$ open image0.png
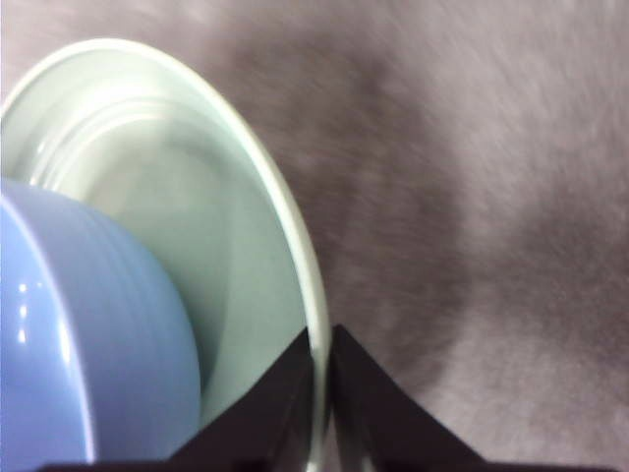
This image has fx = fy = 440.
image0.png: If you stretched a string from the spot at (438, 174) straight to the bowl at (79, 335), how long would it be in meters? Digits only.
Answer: 0.113
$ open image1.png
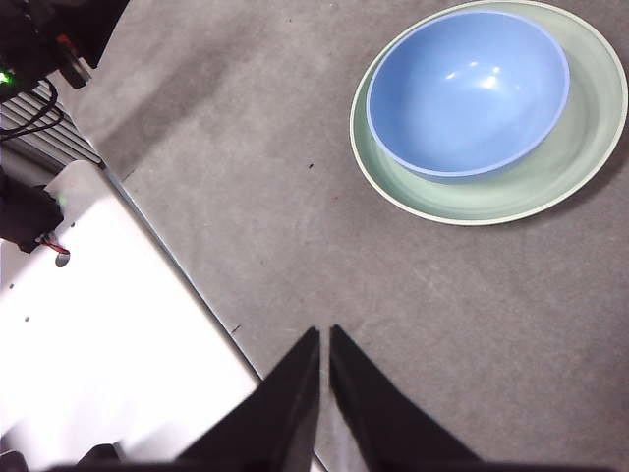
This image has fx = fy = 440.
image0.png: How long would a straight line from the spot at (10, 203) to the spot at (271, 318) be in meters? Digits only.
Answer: 0.075
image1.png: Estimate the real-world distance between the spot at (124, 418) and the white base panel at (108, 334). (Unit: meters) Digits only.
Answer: 0.078
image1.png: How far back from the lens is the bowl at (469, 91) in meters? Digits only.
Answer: 0.365
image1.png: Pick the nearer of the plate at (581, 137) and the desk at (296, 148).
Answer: plate
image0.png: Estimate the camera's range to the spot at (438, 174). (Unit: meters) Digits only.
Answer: 0.148
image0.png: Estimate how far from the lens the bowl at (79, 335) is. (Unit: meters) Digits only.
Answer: 0.098
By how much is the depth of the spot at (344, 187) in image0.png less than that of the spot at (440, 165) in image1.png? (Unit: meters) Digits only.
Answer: 0.184
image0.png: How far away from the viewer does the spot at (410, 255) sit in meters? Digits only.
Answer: 0.150
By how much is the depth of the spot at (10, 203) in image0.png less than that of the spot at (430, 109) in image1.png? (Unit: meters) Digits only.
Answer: 0.259
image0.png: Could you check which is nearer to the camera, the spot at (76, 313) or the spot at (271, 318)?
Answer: spot at (76, 313)
